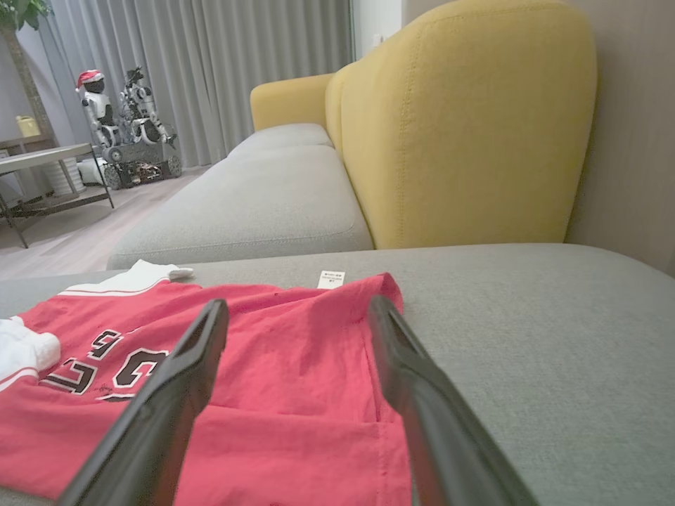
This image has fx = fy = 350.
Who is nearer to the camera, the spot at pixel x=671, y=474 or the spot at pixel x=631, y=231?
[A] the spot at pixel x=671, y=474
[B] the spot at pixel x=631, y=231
A
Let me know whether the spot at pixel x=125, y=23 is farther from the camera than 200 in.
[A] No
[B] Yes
A
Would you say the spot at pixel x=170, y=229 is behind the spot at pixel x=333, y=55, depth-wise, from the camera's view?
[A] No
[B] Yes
A
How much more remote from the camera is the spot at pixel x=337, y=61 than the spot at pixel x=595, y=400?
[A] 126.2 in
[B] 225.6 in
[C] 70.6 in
A
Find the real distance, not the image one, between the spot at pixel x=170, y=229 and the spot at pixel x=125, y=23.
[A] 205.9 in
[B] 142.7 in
B
